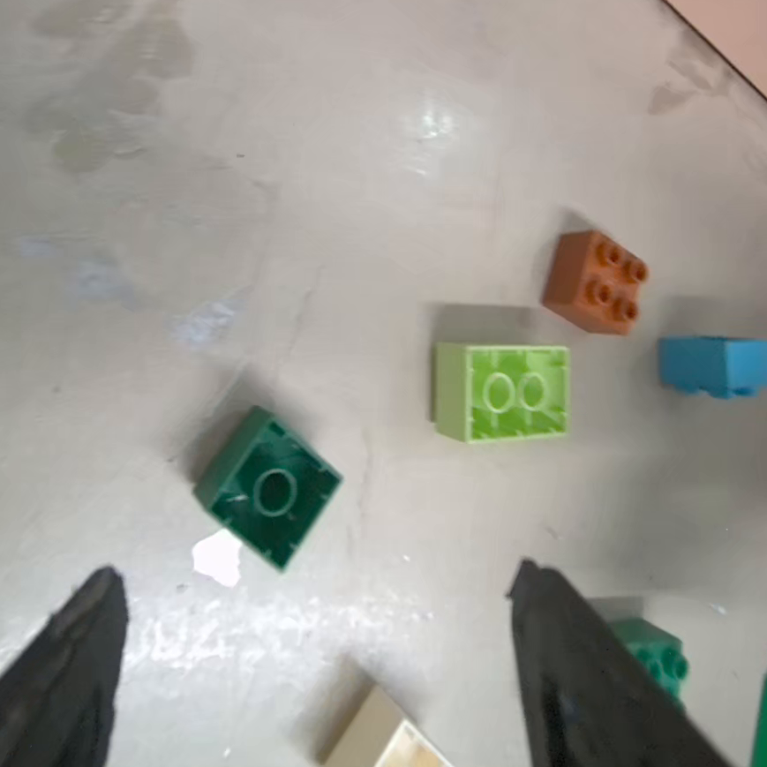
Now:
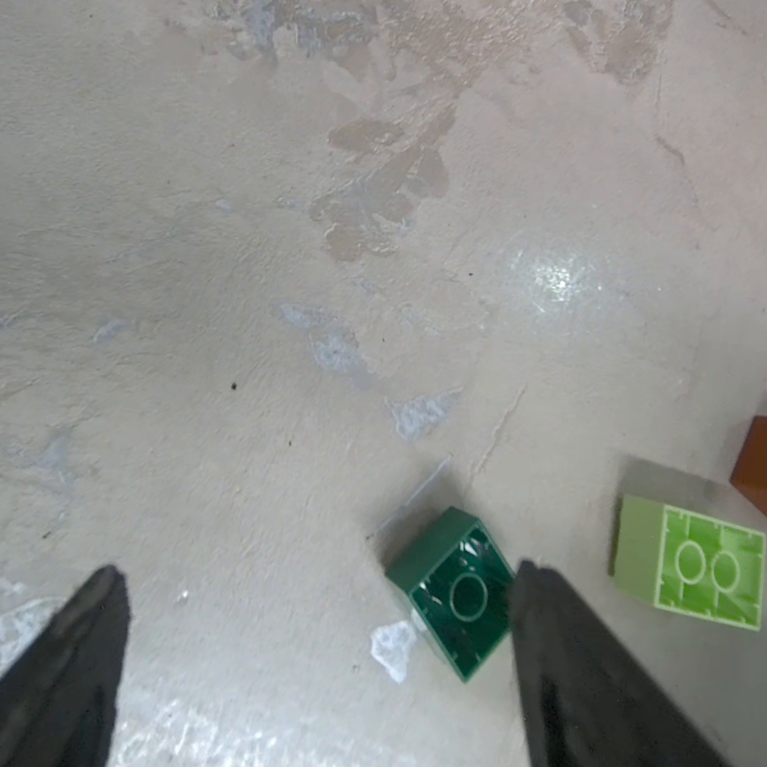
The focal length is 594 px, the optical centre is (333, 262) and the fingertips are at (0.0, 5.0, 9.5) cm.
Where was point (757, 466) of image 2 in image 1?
[562, 283]
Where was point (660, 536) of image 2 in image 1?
[466, 377]
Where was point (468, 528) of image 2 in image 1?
[263, 425]
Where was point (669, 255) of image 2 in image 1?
[458, 90]
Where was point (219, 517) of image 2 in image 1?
out of view
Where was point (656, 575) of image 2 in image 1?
[465, 414]
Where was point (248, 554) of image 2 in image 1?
[33, 517]
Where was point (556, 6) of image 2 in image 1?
out of view
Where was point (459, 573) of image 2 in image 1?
[263, 471]
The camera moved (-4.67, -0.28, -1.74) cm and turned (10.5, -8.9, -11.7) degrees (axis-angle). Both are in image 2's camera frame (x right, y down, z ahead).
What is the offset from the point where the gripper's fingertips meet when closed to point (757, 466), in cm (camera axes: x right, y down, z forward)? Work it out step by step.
Match in image 1: (562, 283)
Lens distortion: small
With the camera's turn undone = (562, 283) rotated by (-10.5, 8.9, 11.7) degrees = (663, 461)
Disparity in x = 663 - 757 = -94 px
Pixels from centre = 663 - 333 = 330 px
Depth = (focal length × move right - pixels from centre × move ahead) / disparity = (594 × (-4.67) - 330 × (-1.74)) / (-94) = (-2773.98 - (-574.2)) / (-94) = -2199.78 / (-94) = 23.4 cm
Right of the camera ≈ 16.8 cm
Down from the camera ≈ 7.6 cm
Offset = (right, down, depth) - fingertips = (16.8, 7.6, 23.4) - (0.0, 5.0, 9.5) = (16.8, 2.6, 13.9) cm
Between the fingers? no
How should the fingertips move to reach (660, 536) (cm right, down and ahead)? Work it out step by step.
Match in image 1: (466, 377)
Lens distortion: small
With the camera's turn undone = (466, 377) rotated by (-10.5, 8.9, 11.7) degrees = (537, 542)
Disparity in x = 537 - 660 = -123 px
Pixels from centre = 537 - 333 = 204 px
Depth = (focal length × move right - pixels from centre × move ahead) / disparity = (594 × (-4.67) - 204 × (-1.74)) / (-123) = (-2773.98 - (-354.96)) / (-123) = -2419.02 / (-123) = 19.7 cm
Right of the camera ≈ 10.9 cm
Down from the camera ≈ 8.5 cm
Offset = (right, down, depth) - fingertips = (10.9, 8.5, 19.7) - (0.0, 5.0, 9.5) = (10.9, 3.5, 10.2) cm
Between the fingers? no
